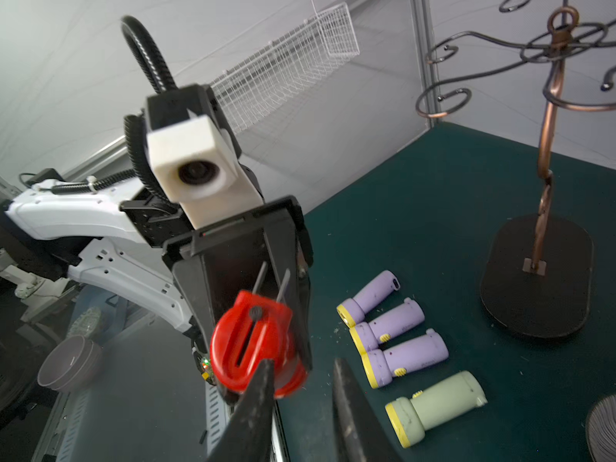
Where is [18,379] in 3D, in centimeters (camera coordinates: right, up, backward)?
(-106.4, -50.8, -92.5)

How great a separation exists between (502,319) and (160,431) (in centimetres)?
61.7

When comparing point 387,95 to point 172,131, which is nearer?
point 172,131

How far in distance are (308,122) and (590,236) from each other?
1.920 feet

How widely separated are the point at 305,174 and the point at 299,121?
13.8 cm

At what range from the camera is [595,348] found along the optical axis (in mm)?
345

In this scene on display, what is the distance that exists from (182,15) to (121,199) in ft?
1.357

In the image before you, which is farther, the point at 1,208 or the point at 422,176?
the point at 422,176

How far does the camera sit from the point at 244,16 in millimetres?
519

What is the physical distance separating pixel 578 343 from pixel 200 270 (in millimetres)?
476

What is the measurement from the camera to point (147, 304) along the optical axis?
0.405m

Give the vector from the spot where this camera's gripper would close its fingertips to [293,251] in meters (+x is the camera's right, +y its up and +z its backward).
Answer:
(-0.006, 0.037, -0.061)

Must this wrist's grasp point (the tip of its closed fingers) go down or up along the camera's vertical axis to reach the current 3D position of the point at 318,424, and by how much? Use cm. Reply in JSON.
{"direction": "down", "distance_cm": 22.8}

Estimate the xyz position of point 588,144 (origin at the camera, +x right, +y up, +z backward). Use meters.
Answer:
(0.534, 0.155, -0.510)

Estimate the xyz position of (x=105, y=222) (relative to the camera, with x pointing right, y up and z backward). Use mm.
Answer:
(-238, 10, -295)

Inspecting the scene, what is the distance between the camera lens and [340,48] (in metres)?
0.596

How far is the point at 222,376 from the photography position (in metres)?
0.101

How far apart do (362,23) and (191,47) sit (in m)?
0.400

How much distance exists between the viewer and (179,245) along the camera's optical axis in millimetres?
175

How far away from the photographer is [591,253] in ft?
1.329

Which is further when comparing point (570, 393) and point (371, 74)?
point (371, 74)

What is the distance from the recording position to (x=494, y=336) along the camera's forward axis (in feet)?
1.297

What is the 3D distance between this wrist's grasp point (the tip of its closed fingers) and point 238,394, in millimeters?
33

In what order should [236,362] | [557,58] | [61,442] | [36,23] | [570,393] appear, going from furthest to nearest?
[61,442] > [36,23] > [570,393] > [557,58] > [236,362]

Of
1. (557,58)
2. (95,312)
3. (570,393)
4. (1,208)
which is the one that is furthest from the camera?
(95,312)

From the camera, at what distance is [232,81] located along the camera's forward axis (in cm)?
54.9

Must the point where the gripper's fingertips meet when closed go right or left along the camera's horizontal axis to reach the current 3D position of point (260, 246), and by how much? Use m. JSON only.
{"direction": "left", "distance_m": 0.028}
